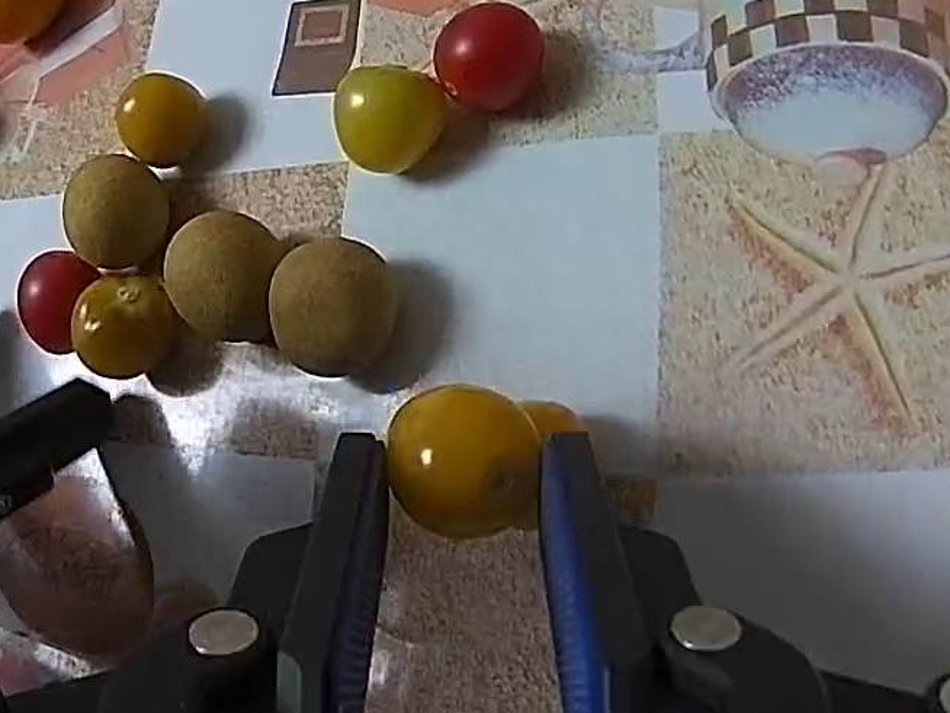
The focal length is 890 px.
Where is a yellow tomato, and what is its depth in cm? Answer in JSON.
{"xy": [462, 461], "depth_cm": 11.3}
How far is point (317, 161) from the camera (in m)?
0.192
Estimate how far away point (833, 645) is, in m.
0.125
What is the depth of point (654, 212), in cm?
16.1
